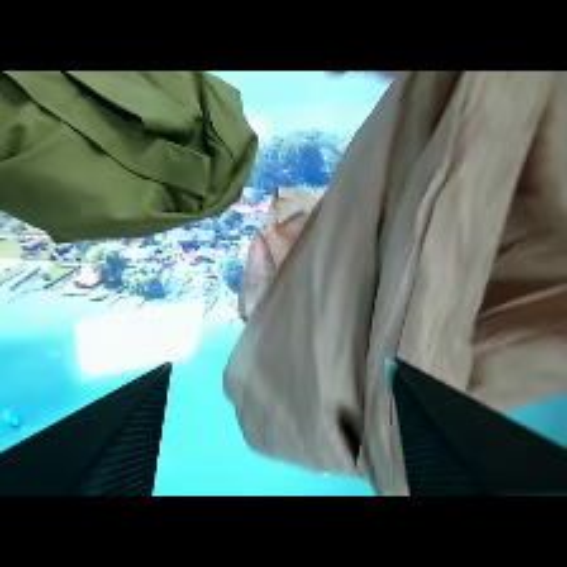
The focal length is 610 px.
Prompt: Range to the spot at pixel (x=206, y=302)? No need to be exact. Don't use digits.
Response: Twenty-four inches

Prompt: How long would a straight line from the spot at pixel (x=337, y=125) to the spot at pixel (x=183, y=373) be? No need to be exact. Don't use digits.
Response: Fifteen inches

Prompt: What is the depth value of the spot at pixel (x=183, y=373)? No need to be exact. Don't use digits.
Response: Twenty-three inches

Prompt: Does the spot at pixel (x=241, y=203) sit beyond the 50 inches mark from the camera? Write 1 for yes and 0 for no.
Response: 0

Prompt: Find the distance between the spot at pixel (x=553, y=423) and the camera. No need to be exact. Don't use digits.
Response: Twenty-six inches

Prompt: whether the spot at pixel (x=203, y=256) is farther from the viewer than the spot at pixel (x=337, y=125)
Write 1 for yes and 0 for no.
Response: 0

Prompt: How far away from the viewer does the spot at pixel (x=36, y=264) sit? No need to be exact. Don't use digits.
Response: Twenty-three inches

